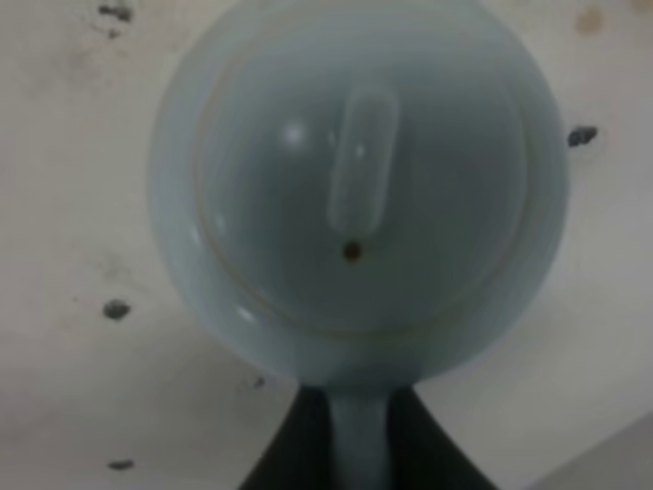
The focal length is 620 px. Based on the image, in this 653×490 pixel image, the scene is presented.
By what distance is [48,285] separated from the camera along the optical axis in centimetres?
22.7

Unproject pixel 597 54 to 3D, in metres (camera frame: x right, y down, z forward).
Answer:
(0.092, -0.066, 0.215)

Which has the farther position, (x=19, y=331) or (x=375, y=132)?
(x=19, y=331)

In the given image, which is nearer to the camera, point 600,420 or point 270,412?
point 270,412

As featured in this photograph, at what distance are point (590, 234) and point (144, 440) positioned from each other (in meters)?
0.215

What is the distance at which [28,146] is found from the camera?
0.197m

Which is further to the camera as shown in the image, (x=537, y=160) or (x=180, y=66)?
(x=537, y=160)

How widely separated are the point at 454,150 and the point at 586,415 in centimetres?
19.6

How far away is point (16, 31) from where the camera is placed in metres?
0.177

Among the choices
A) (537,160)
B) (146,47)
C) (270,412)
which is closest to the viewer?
(146,47)

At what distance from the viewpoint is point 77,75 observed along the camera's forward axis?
0.187 m

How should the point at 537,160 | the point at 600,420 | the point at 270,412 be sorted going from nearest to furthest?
1. the point at 537,160
2. the point at 270,412
3. the point at 600,420

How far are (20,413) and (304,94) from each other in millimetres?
179

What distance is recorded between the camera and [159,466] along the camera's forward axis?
29.6cm

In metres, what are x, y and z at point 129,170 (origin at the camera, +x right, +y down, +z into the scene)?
(-0.067, -0.025, 0.208)

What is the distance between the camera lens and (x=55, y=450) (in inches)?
10.87

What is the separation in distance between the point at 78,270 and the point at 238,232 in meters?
0.062

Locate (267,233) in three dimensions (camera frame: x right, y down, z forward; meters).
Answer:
(-0.021, -0.005, 0.212)

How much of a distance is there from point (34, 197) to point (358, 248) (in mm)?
109

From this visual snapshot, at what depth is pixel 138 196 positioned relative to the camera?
0.701ft

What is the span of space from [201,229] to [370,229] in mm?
59

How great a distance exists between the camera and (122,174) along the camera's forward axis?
0.208 metres

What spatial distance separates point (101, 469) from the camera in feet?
0.947
